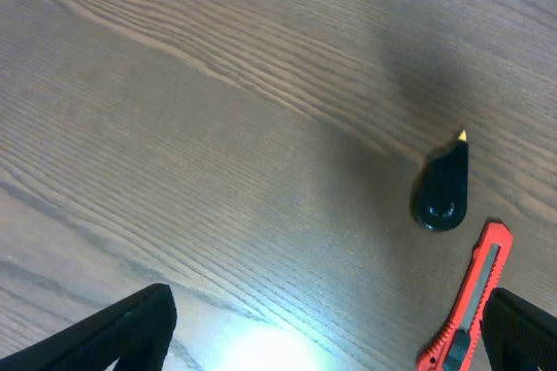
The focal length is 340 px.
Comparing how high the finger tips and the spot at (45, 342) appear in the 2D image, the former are higher.
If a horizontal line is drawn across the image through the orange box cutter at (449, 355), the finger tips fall above it.
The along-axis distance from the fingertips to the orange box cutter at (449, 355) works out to 4.5 inches.
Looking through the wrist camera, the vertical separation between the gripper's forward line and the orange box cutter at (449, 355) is 6.8 inches down.
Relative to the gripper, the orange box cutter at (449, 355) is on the right.
